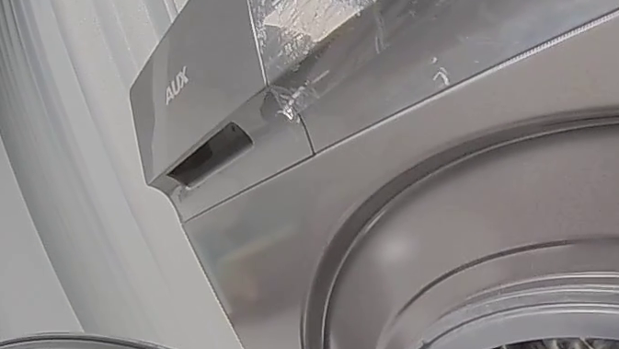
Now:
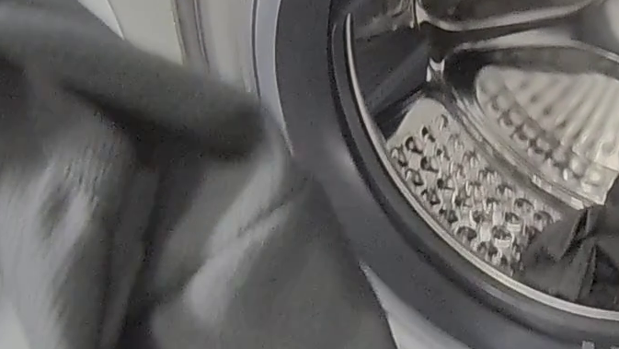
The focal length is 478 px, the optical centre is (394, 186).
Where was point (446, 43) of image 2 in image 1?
hidden
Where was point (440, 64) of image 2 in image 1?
hidden
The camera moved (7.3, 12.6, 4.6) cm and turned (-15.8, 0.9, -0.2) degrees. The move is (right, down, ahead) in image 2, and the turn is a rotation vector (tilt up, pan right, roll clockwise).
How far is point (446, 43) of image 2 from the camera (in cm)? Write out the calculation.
Match in image 1: hidden, so can't triangulate
Estimated depth ≈ 53.5 cm
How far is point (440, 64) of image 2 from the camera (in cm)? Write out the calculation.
Match in image 1: hidden, so can't triangulate
Estimated depth ≈ 55.2 cm
